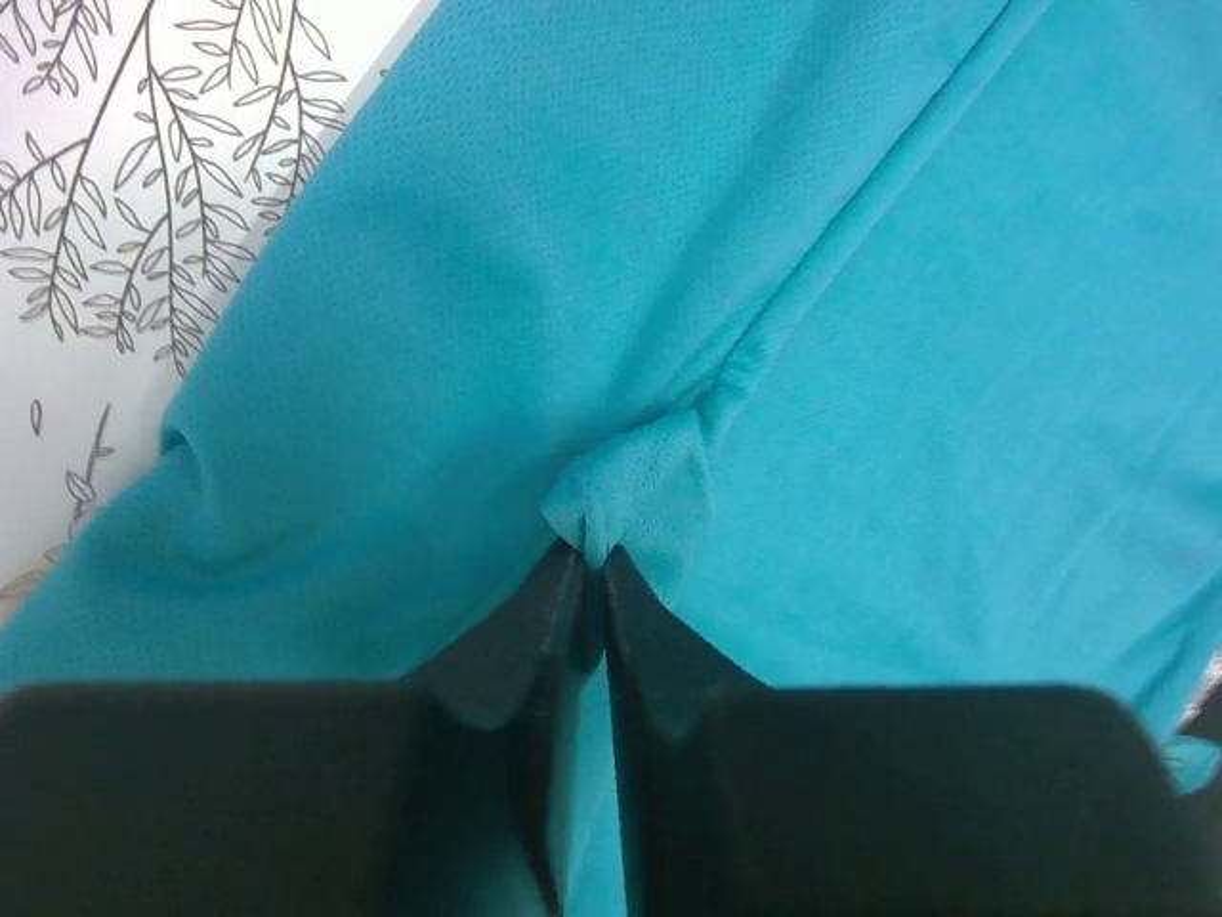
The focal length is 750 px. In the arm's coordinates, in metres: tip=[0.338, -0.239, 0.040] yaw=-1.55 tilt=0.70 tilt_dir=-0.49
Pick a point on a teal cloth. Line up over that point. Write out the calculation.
Teal cloth: at (812, 300)
Going straight down, the gripper lands at: (586, 553)
Offset right in the image ≈ 0.063 m
Offset up in the image ≈ 0.048 m
Image right, in the arm's axes = (cos(yaw), sin(yaw)) = (cos(-1.55), sin(-1.55)) = (0.021, -1.000)
Image up, in the arm's axes = (-sin(yaw), cos(yaw)) = (1.000, 0.021)
Move = offset right × image right + offset up × image up = 0.063 × (0.021, -1.000) + 0.048 × (1.000, 0.021) = (0.049, -0.062) m
Goal = tip + move = (0.338, -0.239) + (0.049, -0.062) = (0.387, -0.301) m
Length of the move = √(0.049² + (-0.062)²) = 0.079 m
Lined up already (within 0.02 m)? 0.079 ≥ 0.02, so no
